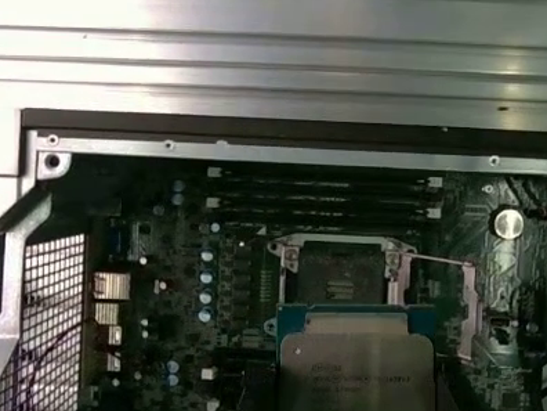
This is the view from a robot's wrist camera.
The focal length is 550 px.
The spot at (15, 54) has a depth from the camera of 41.7 cm.
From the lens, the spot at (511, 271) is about 36.8 cm away.
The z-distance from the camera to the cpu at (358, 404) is 15.2 cm.
